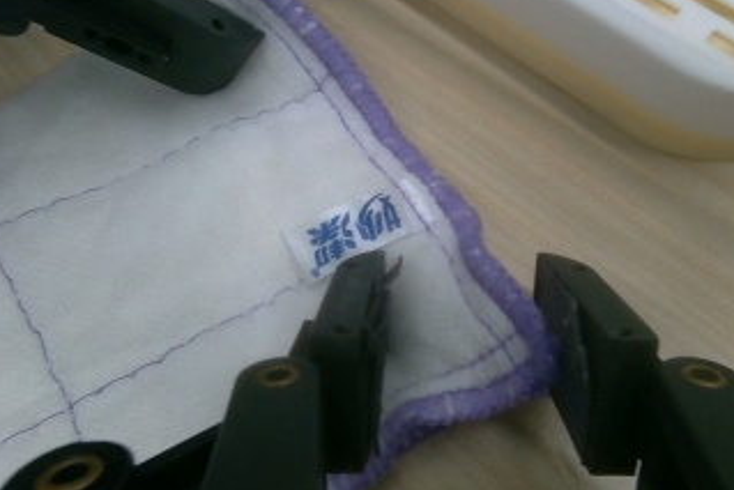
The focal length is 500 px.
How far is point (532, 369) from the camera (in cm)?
8.7
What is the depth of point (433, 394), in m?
0.09
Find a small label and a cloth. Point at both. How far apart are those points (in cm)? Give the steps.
Small label: at (364, 224), depth ≈ 10.0 cm
Cloth: at (125, 194), depth ≈ 11.3 cm
Offset in the image plane ≈ 5.6 cm
Depth offset = 11.3 - 10.0 = 1.3 cm
Total distance = √(offset in the image plane² + depth offset²) = √(5.6² + 1.3²) = 5.7 cm
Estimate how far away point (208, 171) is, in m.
0.11
